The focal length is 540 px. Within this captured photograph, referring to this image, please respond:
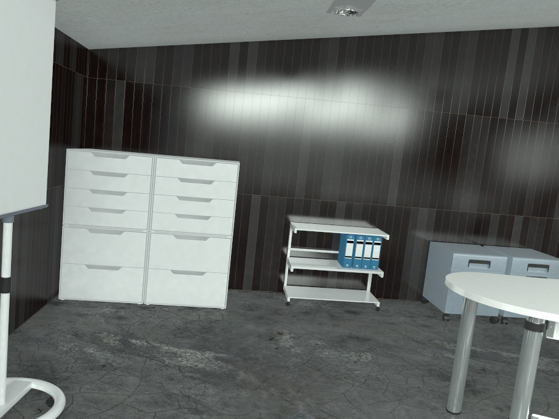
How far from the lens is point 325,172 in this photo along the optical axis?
485 cm

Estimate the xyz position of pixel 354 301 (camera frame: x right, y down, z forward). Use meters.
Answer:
(0.64, 0.78, 4.63)

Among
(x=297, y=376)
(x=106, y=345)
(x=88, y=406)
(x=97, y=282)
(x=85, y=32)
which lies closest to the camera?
(x=88, y=406)

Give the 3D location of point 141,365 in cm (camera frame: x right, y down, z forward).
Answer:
(-80, 90, 316)

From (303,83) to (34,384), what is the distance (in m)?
3.19

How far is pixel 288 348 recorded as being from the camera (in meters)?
3.62

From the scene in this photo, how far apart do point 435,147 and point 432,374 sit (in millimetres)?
2247

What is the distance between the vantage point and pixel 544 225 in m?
5.08

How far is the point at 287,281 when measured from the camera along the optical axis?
4.97 m

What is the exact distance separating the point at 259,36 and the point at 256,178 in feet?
3.92

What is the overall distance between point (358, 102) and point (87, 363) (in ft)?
10.0

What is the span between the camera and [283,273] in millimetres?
4958

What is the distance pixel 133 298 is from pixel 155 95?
5.63ft

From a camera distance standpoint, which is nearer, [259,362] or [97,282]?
[259,362]

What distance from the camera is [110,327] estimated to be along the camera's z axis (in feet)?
12.2

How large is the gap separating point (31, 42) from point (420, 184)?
353cm

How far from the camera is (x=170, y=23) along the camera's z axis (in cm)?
386

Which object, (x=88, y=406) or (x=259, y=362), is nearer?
(x=88, y=406)

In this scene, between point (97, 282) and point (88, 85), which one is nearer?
point (97, 282)

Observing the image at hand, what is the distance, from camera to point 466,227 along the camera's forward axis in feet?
16.5

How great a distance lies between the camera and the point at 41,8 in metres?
2.37

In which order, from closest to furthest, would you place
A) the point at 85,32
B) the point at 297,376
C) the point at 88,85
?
the point at 297,376, the point at 85,32, the point at 88,85

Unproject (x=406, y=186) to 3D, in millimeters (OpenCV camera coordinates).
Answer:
(1151, -206, 4922)
